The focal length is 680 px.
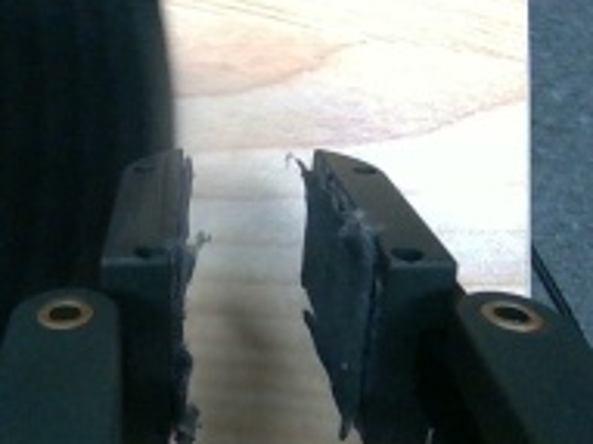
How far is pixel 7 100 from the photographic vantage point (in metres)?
0.14

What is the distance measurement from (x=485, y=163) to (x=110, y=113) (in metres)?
0.08

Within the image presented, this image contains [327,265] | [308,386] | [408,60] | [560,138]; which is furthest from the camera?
[560,138]

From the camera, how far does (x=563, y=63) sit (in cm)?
92.3

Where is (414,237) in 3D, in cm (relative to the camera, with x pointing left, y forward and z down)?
(-1.3, 8.3, 0.2)

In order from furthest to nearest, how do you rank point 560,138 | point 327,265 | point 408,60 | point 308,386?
point 560,138
point 408,60
point 308,386
point 327,265

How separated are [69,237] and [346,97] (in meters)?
0.07

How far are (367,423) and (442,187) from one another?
0.08 meters

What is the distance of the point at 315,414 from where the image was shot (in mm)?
135

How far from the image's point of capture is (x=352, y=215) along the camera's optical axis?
88 millimetres

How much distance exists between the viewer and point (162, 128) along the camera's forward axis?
0.483ft

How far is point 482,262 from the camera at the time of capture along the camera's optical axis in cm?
14.9

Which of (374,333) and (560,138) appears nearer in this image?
(374,333)

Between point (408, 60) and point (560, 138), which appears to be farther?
point (560, 138)

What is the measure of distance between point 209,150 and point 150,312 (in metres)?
0.08

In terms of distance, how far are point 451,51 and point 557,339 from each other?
0.11 metres

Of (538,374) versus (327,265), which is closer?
(538,374)

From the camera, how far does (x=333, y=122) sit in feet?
0.51

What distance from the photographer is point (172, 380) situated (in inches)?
3.11

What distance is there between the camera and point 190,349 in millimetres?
136

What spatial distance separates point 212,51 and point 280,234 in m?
0.05

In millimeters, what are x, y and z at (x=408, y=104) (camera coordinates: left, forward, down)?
(-25, 159, -27)

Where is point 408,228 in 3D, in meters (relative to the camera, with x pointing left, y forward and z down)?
(-0.013, 0.085, 0.001)
